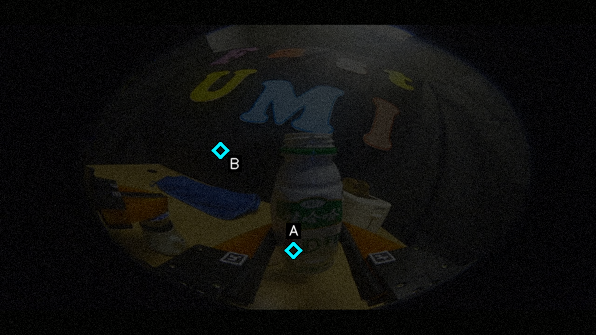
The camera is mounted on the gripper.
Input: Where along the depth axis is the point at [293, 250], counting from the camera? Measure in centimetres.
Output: 10.7
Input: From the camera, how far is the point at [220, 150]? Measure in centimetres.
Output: 49.4
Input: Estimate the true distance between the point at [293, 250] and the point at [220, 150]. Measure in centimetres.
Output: 53.8
